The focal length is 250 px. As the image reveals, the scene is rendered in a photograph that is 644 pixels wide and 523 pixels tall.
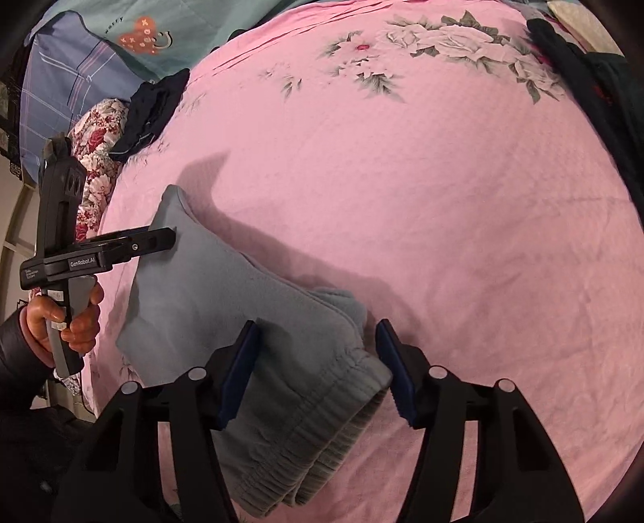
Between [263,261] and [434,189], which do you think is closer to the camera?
[434,189]

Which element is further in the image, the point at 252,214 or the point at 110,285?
the point at 110,285

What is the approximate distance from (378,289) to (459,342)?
0.176ft

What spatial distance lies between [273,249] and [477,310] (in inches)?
5.32

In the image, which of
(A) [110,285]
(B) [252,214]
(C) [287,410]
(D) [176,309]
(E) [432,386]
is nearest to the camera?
(E) [432,386]

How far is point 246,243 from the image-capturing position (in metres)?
0.183

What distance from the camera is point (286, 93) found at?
22.9 centimetres

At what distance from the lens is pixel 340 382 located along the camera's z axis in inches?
3.50

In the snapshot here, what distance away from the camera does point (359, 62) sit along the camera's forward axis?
19.8 centimetres

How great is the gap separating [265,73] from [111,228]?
427 millimetres

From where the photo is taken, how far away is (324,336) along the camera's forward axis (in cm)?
10.0

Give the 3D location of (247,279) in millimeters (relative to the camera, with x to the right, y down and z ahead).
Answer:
(-39, 9, 130)

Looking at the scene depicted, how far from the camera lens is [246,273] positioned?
131 mm

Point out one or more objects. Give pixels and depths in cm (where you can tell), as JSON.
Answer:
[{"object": "blue plaid pillow", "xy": [60, 81]}, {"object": "navy garment", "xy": [157, 108], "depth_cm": 39.0}, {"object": "floral pillow", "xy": [96, 160]}, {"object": "ribbed elastic waistband", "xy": [322, 406], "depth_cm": 9.0}]

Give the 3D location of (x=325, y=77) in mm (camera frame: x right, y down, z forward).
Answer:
(6, -201, 212)

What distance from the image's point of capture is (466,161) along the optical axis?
0.426 ft

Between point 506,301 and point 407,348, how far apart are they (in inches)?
2.55

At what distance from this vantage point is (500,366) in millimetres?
90
